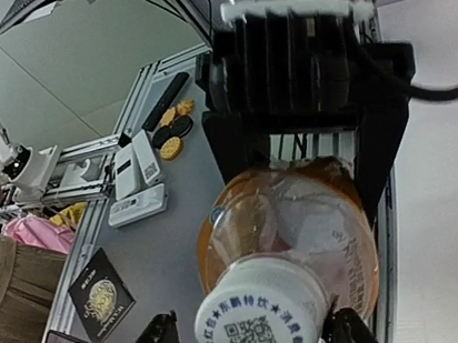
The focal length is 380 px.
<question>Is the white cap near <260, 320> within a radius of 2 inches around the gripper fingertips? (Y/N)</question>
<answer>Y.</answer>
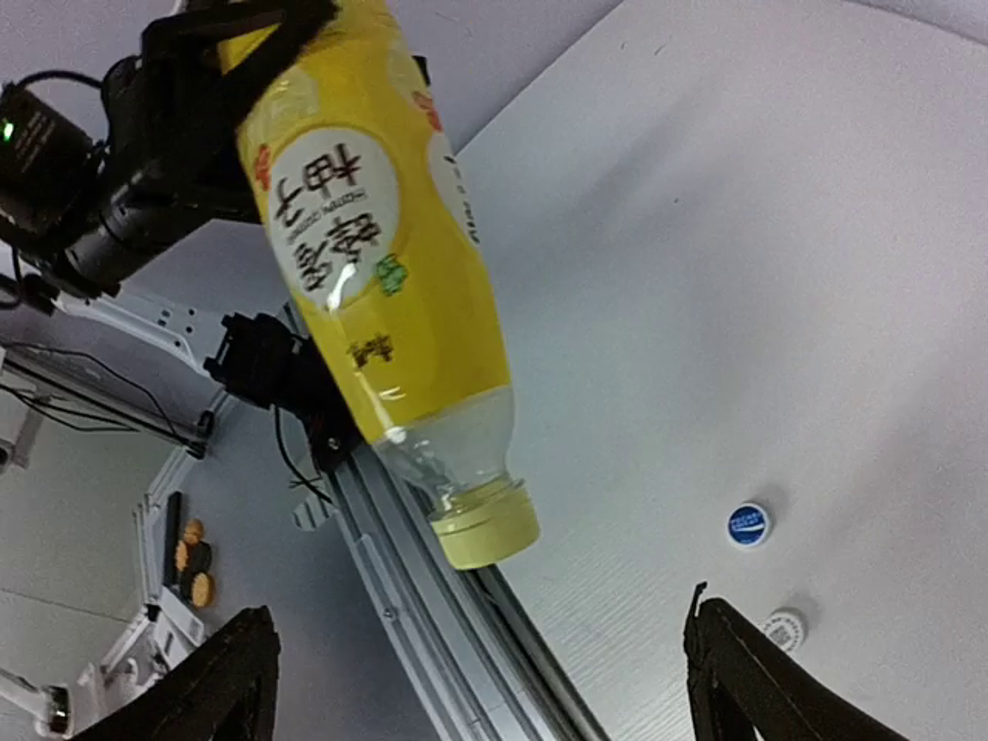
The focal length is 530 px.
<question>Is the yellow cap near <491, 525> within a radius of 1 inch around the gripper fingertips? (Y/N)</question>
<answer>N.</answer>
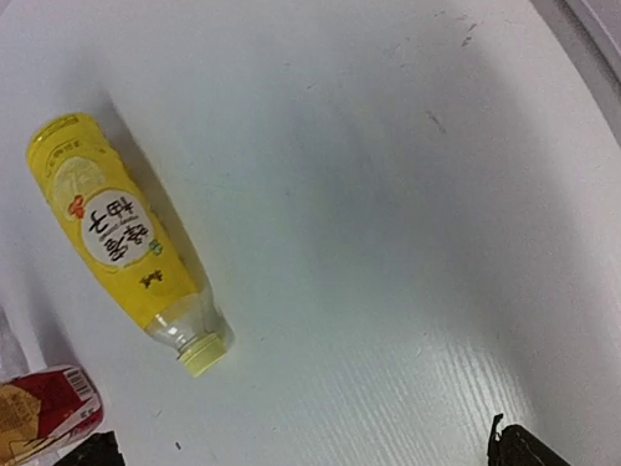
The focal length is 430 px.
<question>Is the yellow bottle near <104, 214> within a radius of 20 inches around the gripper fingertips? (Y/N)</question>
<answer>Y.</answer>
